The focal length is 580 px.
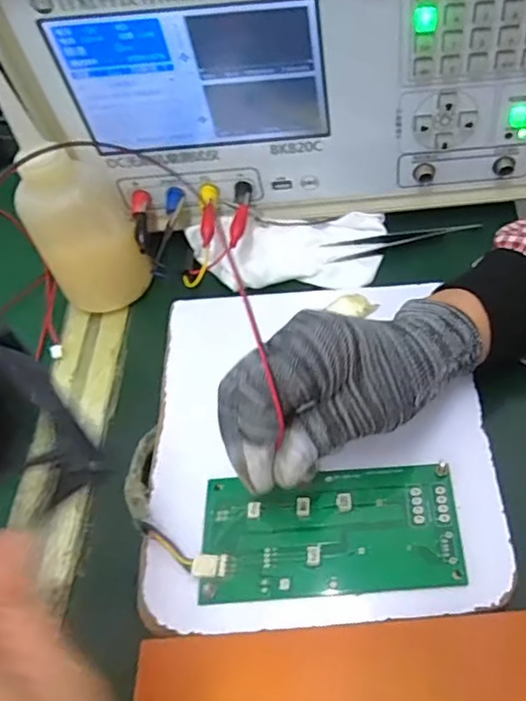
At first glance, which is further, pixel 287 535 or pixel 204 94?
pixel 204 94

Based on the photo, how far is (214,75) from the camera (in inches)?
14.42

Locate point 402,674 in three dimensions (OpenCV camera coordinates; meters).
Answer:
(0.069, 0.152, 0.267)

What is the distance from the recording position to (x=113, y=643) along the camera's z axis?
0.330 meters

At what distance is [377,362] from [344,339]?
0.067 ft

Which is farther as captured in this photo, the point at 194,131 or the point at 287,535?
the point at 194,131

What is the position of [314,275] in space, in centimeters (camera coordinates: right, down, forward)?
(4.3, -5.4, 42.1)

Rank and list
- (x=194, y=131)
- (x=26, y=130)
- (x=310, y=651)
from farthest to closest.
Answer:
(x=194, y=131)
(x=26, y=130)
(x=310, y=651)

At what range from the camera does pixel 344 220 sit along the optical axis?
43.4cm

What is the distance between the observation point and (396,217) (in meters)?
0.429

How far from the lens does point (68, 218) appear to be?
382mm

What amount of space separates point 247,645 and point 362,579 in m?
0.063

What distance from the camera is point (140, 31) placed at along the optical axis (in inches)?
13.70

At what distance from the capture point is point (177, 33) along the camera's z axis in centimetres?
34.7

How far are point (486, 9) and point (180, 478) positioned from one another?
12.49 inches

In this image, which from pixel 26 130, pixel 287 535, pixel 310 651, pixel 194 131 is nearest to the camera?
pixel 310 651

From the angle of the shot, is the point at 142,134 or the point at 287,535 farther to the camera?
the point at 142,134

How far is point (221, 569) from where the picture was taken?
30.2 centimetres

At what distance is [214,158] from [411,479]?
0.840ft

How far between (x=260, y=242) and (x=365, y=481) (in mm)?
198

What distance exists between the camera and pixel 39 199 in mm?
374

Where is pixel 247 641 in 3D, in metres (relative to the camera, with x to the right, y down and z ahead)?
(-0.003, 0.139, 0.285)
